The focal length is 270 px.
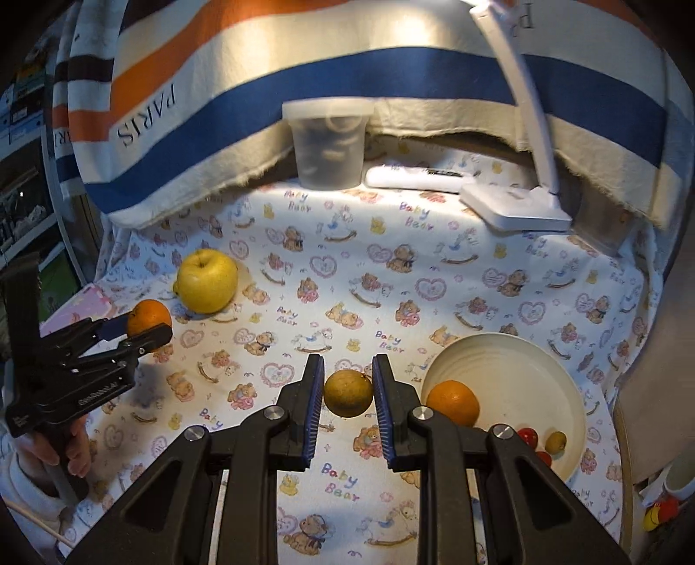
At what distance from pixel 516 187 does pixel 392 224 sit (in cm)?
19.7

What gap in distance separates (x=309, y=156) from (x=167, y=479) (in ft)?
0.98

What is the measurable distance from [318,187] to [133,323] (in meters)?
0.24

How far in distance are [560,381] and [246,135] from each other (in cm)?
44.8

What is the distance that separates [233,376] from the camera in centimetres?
25.8

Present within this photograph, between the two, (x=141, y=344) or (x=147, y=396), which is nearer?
(x=141, y=344)

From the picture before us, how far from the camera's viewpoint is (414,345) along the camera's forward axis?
0.30m

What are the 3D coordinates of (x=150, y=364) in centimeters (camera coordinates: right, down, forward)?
(-24.5, 8.8, 25.7)

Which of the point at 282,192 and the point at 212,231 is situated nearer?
the point at 282,192

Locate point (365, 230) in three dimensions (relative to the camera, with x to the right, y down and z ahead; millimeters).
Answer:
(19, -67, 279)

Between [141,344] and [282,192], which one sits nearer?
[141,344]

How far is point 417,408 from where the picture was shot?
82 mm

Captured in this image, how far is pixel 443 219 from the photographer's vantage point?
24.8 cm

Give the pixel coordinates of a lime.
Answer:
(348, 393)

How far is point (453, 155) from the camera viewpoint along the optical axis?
0.30 metres

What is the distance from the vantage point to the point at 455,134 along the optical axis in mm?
292

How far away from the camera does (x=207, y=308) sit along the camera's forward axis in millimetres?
315

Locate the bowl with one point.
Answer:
(560, 378)

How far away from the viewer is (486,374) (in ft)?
0.83
